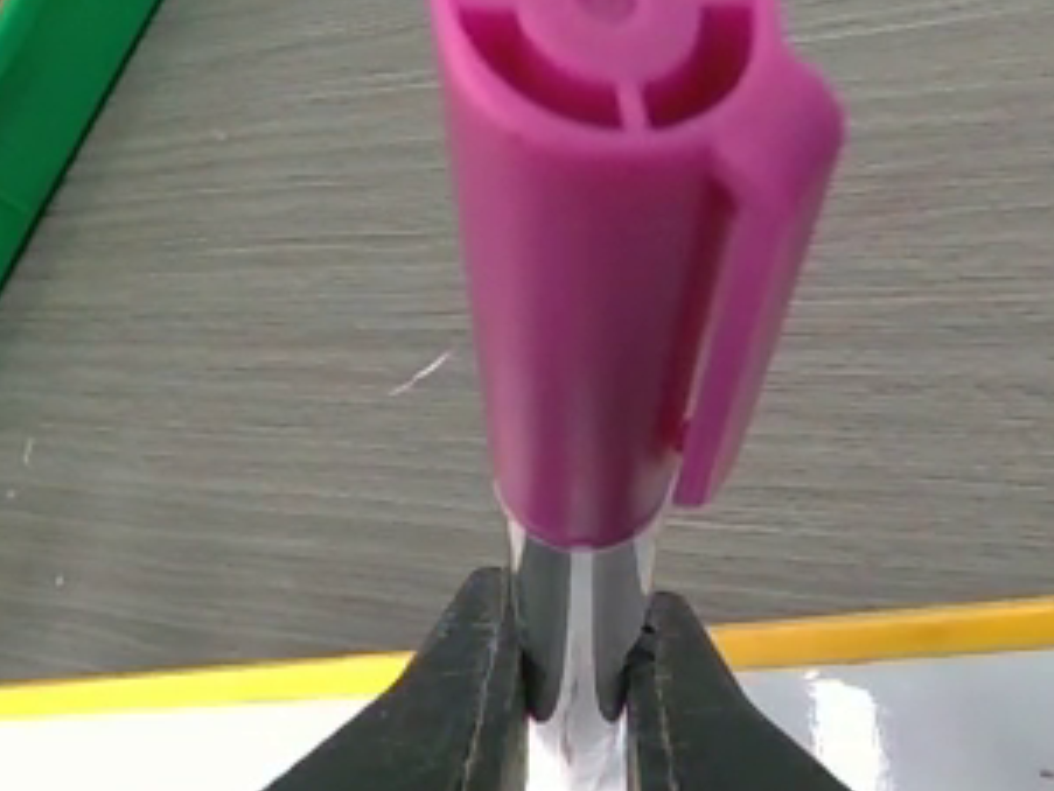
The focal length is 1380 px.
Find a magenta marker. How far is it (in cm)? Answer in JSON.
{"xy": [642, 124], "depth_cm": 5.4}
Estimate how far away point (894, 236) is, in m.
0.372
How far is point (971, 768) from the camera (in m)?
0.176
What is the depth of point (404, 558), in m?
0.412
